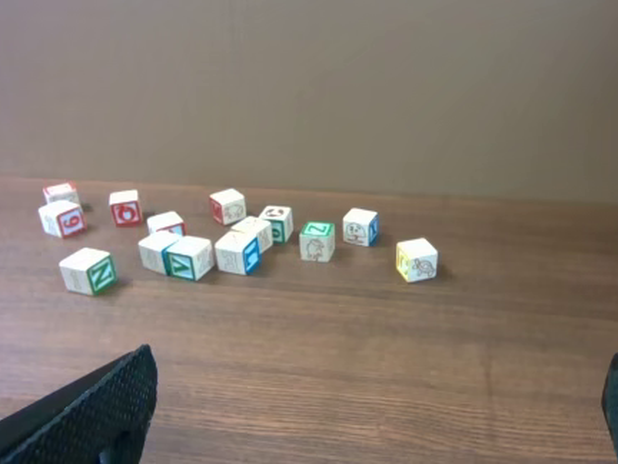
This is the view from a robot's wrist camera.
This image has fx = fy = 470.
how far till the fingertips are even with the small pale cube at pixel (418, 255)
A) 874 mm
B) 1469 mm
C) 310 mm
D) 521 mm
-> C
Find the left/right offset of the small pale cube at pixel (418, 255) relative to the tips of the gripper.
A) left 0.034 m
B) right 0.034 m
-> B
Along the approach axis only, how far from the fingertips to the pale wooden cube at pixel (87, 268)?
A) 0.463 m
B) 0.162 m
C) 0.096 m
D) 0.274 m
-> D
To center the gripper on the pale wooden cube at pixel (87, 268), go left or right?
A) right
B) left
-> B
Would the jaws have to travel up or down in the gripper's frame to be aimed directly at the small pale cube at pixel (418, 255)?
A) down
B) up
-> A
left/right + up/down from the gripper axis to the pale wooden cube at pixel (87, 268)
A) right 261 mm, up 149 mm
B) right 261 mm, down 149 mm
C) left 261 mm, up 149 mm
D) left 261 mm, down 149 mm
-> D
